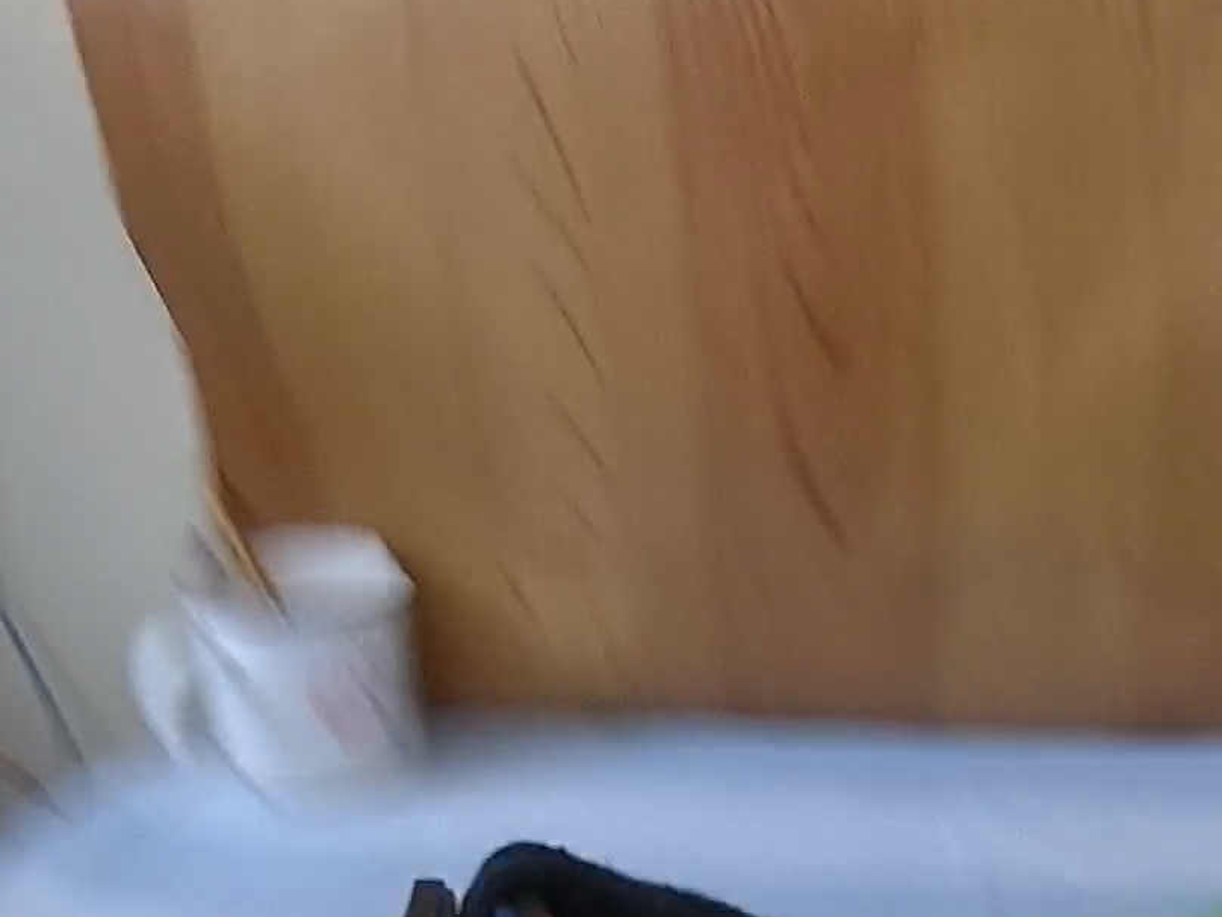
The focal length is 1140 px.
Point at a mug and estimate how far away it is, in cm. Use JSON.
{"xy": [295, 693], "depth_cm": 43.1}
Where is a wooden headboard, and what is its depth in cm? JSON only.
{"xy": [883, 161], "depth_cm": 37.1}
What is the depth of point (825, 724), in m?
0.45
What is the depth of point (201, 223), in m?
0.45
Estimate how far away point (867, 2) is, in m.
0.35
